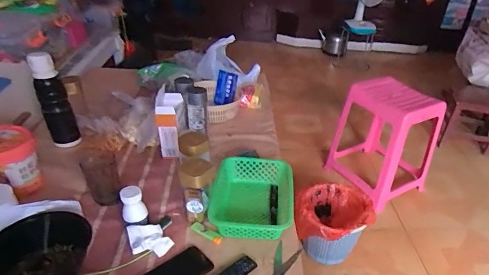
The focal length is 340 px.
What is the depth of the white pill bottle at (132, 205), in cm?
70.8
